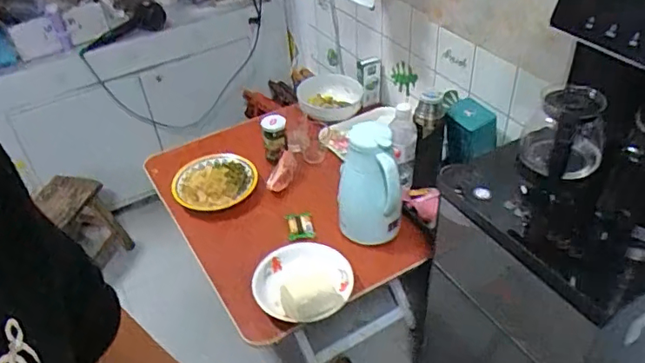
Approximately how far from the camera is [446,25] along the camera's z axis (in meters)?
1.187

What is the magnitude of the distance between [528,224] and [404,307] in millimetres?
702

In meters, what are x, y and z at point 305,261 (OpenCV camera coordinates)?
(-0.033, 0.158, 1.080)

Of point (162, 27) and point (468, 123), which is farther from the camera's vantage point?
point (162, 27)

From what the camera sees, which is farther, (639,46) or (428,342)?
(428,342)

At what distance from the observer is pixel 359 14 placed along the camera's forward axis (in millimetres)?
1403

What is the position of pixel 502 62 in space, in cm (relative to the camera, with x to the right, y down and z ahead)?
(36.3, -24.2, 111.1)

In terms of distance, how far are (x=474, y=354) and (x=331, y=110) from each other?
0.714 m

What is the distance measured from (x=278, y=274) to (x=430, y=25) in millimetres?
645

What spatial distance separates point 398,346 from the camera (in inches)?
55.78

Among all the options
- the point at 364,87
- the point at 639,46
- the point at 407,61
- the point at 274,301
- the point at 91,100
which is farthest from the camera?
the point at 91,100

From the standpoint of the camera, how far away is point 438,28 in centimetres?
120.3

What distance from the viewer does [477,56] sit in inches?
45.75

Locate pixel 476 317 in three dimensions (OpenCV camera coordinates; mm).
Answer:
(386, 340, 1371)

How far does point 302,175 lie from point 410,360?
54.4 centimetres

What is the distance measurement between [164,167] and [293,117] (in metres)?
0.354

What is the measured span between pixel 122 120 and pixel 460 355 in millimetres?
1212

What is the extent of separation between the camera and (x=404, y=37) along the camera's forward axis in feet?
4.380

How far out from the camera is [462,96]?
1233 millimetres

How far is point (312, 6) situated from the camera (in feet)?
5.430

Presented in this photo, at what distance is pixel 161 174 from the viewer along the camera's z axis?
1.358 m

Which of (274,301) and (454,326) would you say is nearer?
(274,301)

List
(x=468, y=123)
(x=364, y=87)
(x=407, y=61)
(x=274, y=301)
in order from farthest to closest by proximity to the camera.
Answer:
1. (x=364, y=87)
2. (x=407, y=61)
3. (x=468, y=123)
4. (x=274, y=301)
